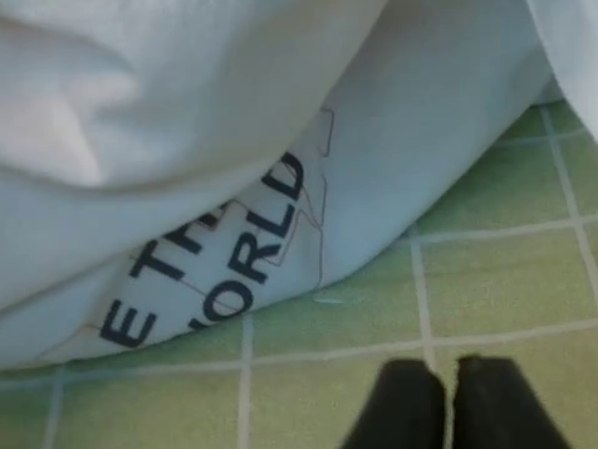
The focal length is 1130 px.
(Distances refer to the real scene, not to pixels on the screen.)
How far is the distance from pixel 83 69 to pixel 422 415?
145 mm

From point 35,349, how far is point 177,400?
3.8cm

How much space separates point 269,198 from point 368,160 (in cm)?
3.0

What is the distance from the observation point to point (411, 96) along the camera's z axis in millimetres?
304

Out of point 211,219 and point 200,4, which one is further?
point 211,219

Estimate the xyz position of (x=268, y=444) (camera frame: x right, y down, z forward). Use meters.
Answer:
(-0.007, 0.053, 0.279)

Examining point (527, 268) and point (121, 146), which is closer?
point (121, 146)

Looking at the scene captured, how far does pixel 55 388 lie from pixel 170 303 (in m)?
0.035

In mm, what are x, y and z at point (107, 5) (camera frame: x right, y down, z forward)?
(-36, -41, 216)

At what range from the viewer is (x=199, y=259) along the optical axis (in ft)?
0.969

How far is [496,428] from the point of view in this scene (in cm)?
9.8

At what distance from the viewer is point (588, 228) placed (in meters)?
0.320

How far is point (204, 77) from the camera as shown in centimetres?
23.1

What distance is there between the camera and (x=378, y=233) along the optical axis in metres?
0.313

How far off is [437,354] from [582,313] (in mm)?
41

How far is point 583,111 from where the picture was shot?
24.2 centimetres

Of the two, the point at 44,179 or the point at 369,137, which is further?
the point at 369,137

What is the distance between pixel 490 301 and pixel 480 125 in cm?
4.9

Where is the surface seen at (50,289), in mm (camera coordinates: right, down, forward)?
(-56, 15, 268)

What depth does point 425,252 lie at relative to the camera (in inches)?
12.60

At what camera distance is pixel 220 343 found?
30.3cm
